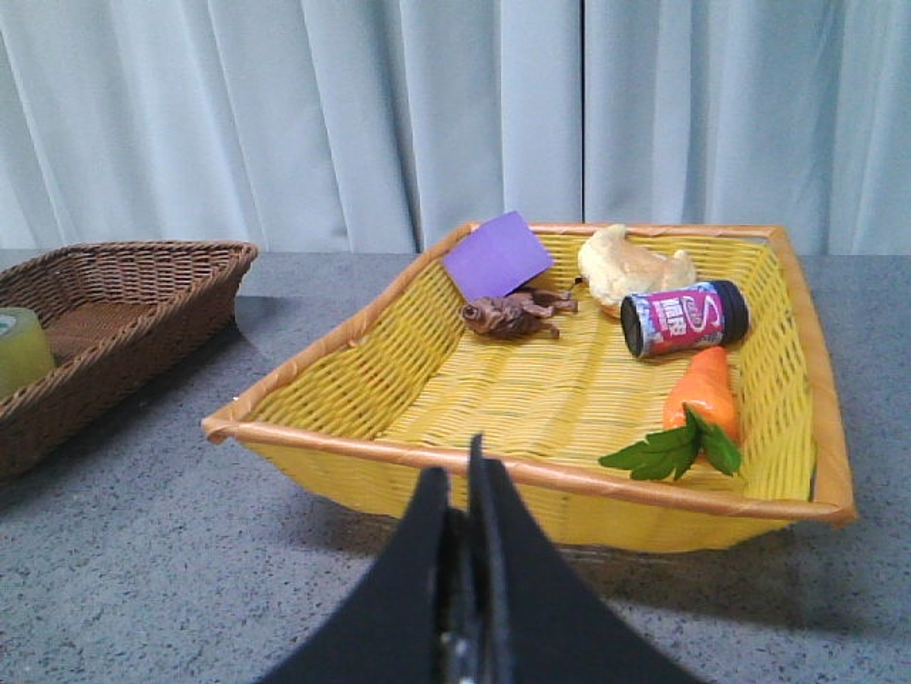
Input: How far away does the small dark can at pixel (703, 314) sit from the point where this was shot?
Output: ~503 millimetres.
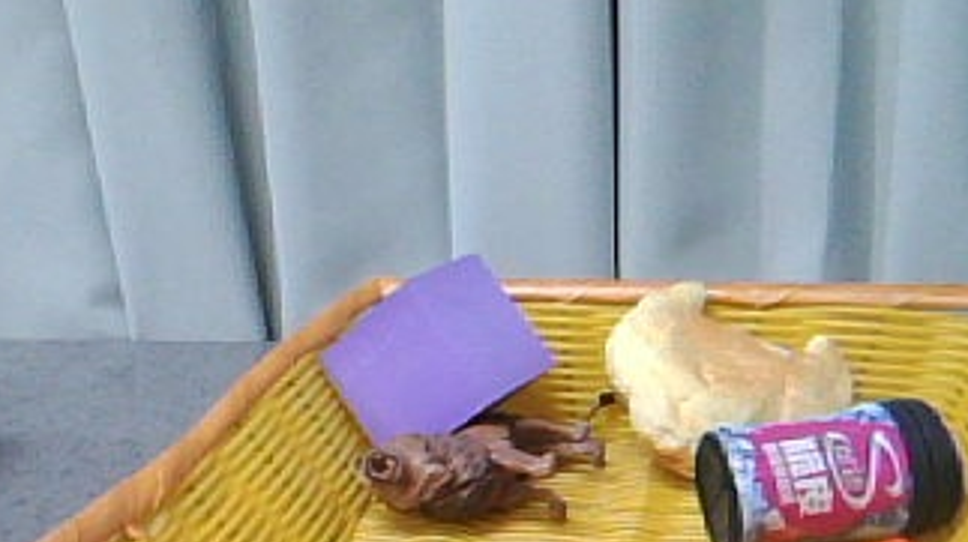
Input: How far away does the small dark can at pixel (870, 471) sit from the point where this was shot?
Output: ~507 millimetres.
